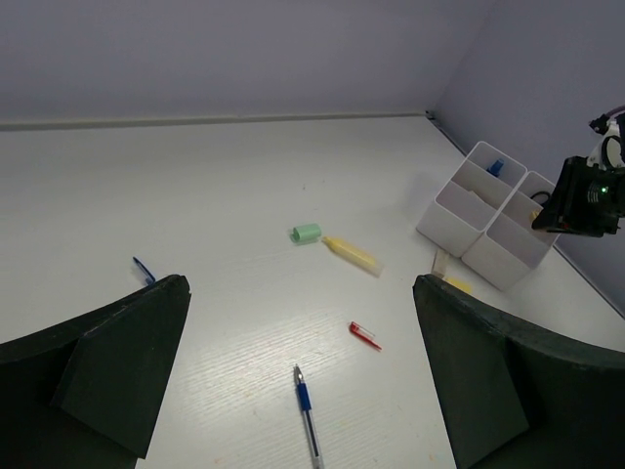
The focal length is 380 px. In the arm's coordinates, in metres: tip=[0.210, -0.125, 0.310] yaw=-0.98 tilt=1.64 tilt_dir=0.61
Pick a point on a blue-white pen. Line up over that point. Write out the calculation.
Blue-white pen: pixel (303, 393)
Where the gripper would land: (224, 465)
Offset right in the picture ≈ 0.073 m
Offset up in the picture ≈ 0.074 m
Picture right, in the arm's axes = (cos(yaw), sin(yaw)) = (cos(-0.98), sin(-0.98)) = (0.557, -0.830)
Picture up, in the arm's axes = (-sin(yaw), cos(yaw)) = (0.830, 0.557)
Move = offset right × picture right + offset up × picture up = 0.073 × (0.557, -0.830) + 0.074 × (0.830, 0.557) = (0.102, -0.019) m
New position = tip + move = (0.210, -0.125) + (0.102, -0.019) = (0.312, -0.144) m
Distance to move = √(0.102² + (-0.019)²) = 0.104 m
Lined up before moving (within 0.02 m)? 0.104 ≥ 0.02, so no
